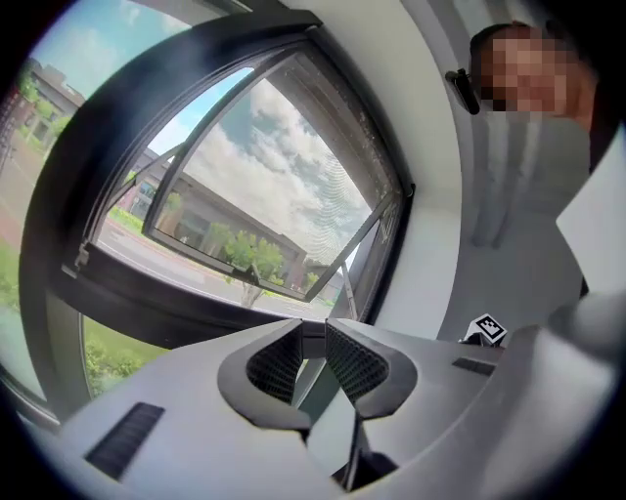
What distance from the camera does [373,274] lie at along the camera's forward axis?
614 mm

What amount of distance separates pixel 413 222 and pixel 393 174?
0.805ft

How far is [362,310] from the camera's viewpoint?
571 mm

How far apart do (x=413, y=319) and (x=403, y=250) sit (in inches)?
11.90

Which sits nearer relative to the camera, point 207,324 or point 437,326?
point 207,324

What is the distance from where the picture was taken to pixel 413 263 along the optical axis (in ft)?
1.82

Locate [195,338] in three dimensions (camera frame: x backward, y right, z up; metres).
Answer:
(-0.197, -0.208, -0.160)

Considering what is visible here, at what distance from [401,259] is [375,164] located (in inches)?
16.96

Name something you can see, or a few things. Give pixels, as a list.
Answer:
- long building (211, 211)

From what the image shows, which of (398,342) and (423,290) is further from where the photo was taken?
(423,290)

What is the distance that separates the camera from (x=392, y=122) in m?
0.44

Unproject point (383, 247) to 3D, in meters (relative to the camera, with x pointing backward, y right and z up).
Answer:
(-0.634, 0.324, 0.005)

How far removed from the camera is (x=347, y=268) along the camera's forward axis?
734mm

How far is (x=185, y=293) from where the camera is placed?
0.19 m

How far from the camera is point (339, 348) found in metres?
0.09

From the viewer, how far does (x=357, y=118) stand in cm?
41.6

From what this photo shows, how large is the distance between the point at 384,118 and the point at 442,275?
0.66 m

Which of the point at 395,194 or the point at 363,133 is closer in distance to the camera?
the point at 363,133
